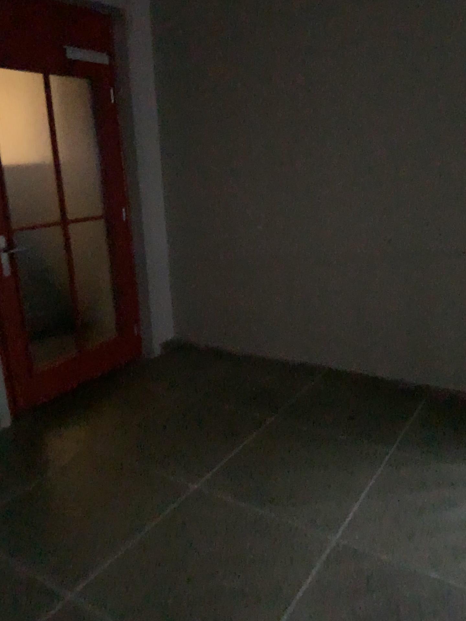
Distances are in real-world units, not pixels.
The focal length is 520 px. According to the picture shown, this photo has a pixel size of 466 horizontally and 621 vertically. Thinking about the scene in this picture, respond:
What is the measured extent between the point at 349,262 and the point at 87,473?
1.94 metres

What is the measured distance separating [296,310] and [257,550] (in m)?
1.85

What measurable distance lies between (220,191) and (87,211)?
3.29ft

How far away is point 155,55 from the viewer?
3.64 m

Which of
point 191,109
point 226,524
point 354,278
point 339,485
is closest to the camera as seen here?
point 226,524

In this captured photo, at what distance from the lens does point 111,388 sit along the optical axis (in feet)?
11.4

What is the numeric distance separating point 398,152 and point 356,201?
1.18 ft

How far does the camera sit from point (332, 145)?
312 cm

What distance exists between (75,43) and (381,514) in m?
3.12

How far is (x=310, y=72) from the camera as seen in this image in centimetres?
308

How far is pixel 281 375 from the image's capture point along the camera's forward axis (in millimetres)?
3521

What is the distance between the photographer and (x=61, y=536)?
2070mm

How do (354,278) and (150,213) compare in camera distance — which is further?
(150,213)

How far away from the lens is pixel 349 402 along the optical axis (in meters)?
3.10

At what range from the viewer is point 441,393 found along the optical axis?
3.11 m

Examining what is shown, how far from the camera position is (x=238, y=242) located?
12.0ft

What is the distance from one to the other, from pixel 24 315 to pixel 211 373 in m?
1.29

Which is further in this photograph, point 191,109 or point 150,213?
point 150,213

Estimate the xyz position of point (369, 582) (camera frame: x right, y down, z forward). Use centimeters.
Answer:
(47, 96, 179)

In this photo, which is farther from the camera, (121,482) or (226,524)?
(121,482)

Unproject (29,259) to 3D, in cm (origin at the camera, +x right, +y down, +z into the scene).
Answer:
(-120, -26, 307)

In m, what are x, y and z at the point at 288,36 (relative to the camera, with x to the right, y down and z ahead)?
(0.34, -1.60, 3.10)

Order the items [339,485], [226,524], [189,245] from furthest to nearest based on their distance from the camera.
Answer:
1. [189,245]
2. [339,485]
3. [226,524]
